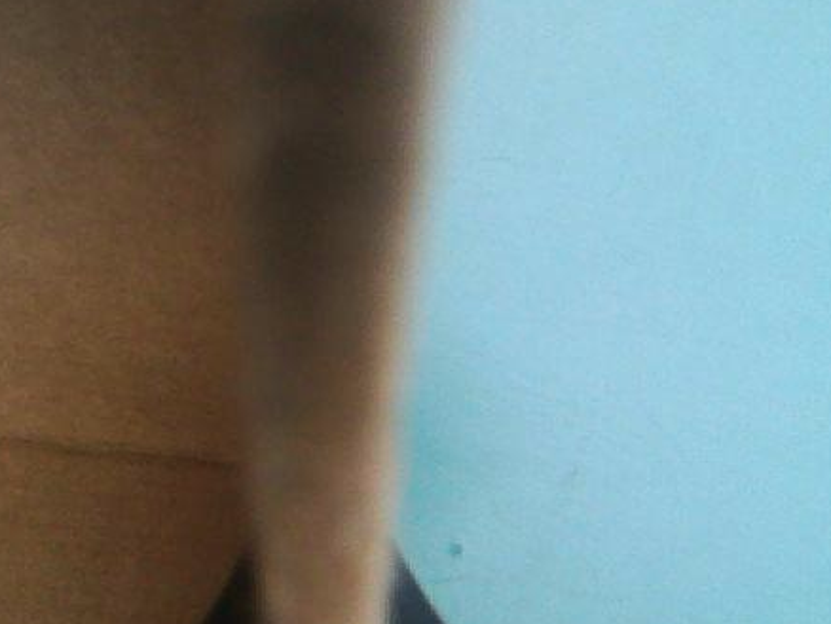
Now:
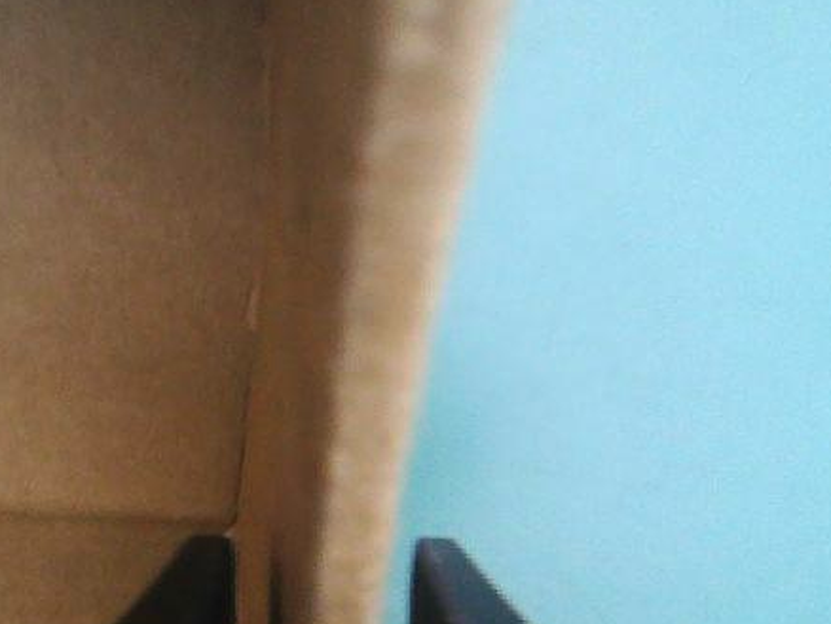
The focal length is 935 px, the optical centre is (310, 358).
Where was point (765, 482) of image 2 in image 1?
out of view
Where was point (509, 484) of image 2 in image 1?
[603, 335]
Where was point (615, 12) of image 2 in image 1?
out of view
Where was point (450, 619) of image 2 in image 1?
on the gripper
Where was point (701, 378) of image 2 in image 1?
[775, 243]
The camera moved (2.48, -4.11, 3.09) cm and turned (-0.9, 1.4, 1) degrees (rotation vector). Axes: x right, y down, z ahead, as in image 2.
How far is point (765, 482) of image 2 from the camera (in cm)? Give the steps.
Match in image 1: out of view, so can't triangulate
Depth ≈ 22.4 cm
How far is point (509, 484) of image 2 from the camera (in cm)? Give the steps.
Match in image 1: (603, 335)
Lens distortion: small
Without the rotation = (603, 335) rotated by (0.9, -1.4, -1) degrees = (578, 316)
Parallax in y = 316 - 484 = -168 px
Pixels from centre = 316 - 358 = -42 px
Depth = (focal length · move down - pixels from centre · move ahead) / parallax = (935 · (-4.11) - (-42) · 3.09) / (-168) = (-3842.85 - (-129.78)) / (-168) = -3713.07 / (-168) = 22.1 cm
